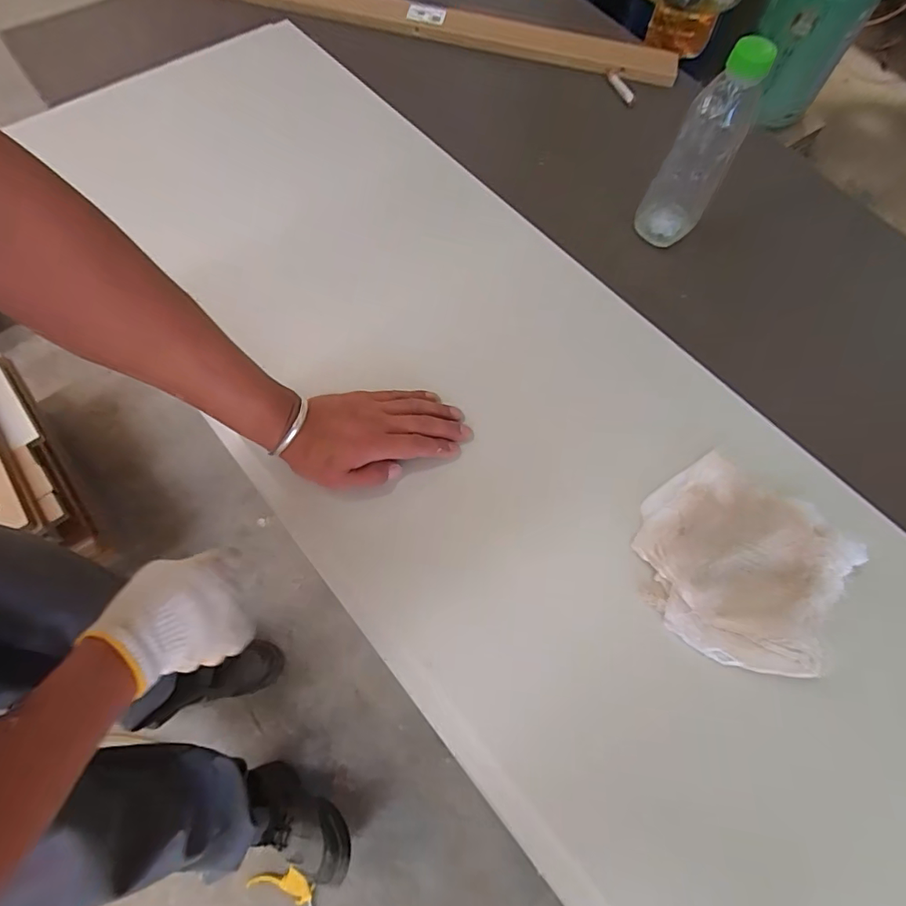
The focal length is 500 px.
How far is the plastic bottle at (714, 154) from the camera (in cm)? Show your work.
Endpoints: (763, 36), (652, 245)
Real span ≈ 27.8 cm
Span in the image = √((763 - 652)² + (245 - 36)²) = 237 px
Depth = focal length · real span / span in the image = 500 · 27.8 / 237 = 58.6 cm
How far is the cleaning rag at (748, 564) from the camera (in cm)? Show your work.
Endpoints: (640, 506), (828, 613)
Real span ≈ 19.0 cm
Span in the image = √((828 - 640)² + (613 - 506)²) = 216 px
Depth = focal length · real span / span in the image = 500 · 19.0 / 216 = 44.0 cm
